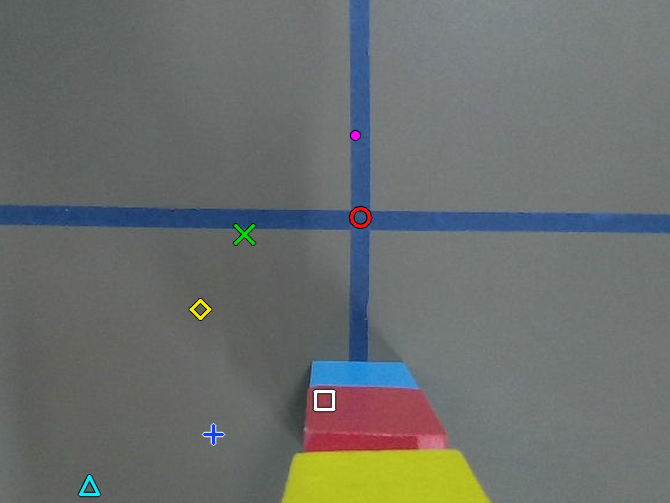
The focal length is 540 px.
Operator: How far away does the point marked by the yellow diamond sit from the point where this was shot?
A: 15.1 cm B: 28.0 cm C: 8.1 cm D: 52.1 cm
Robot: B: 28.0 cm
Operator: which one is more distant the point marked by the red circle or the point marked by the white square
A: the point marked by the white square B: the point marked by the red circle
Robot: B: the point marked by the red circle
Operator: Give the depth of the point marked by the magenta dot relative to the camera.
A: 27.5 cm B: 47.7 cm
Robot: A: 27.5 cm
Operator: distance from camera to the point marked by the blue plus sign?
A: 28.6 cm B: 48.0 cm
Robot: A: 28.6 cm
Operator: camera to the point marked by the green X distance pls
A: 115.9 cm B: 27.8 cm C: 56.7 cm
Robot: B: 27.8 cm
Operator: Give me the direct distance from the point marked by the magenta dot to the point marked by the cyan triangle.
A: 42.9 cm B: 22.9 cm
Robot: B: 22.9 cm
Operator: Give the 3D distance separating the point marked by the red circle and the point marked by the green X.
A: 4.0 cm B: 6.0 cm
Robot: B: 6.0 cm
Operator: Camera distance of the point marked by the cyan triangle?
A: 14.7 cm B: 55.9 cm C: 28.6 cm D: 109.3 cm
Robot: C: 28.6 cm
